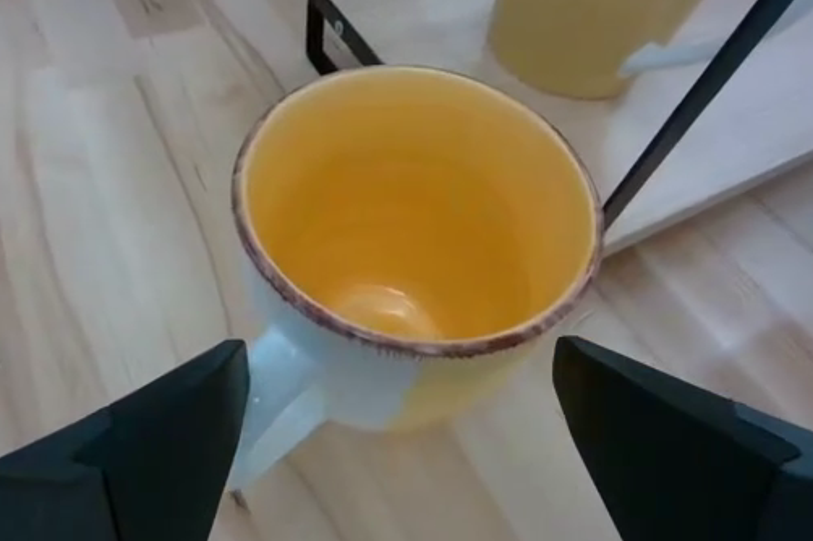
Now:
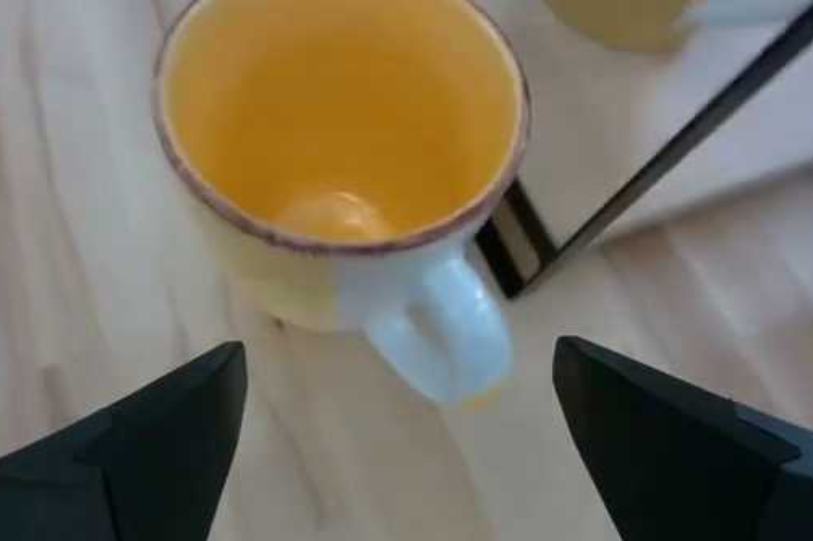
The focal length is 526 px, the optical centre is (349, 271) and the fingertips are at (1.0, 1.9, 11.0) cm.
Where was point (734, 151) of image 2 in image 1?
[688, 174]
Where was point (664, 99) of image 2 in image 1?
[618, 139]
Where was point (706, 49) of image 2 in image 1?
[648, 90]
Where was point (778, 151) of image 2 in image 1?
[725, 171]
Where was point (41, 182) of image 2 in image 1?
[40, 264]
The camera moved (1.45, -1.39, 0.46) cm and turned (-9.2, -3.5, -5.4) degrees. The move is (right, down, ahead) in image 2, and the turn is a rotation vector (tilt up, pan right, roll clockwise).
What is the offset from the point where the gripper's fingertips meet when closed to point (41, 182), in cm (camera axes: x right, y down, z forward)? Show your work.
Match in image 1: (40, 264)
Lens distortion: small
Without the rotation = (40, 264) rotated by (9.2, 3.5, 5.4) degrees = (82, 153)
Parallax in x = 82 - 41 = 41 px
Pixels from centre = 82 - 349 = -267 px
Depth = (focal length · move right - pixels from centre · move ahead) / parallax = (526 · 1.45 - (-267) · 0.46) / 41 = (762.7 - (-122.82)) / 41 = 885.52 / 41 = 21.6 cm
Right of the camera ≈ -12.8 cm
Down from the camera ≈ -3.7 cm
From the fingertips = (right, down, depth) - fingertips = (-12.8, -3.7, 21.6) - (1.0, 1.9, 11.0) = (-13.8, -5.6, 10.6) cm
Between the fingers? no
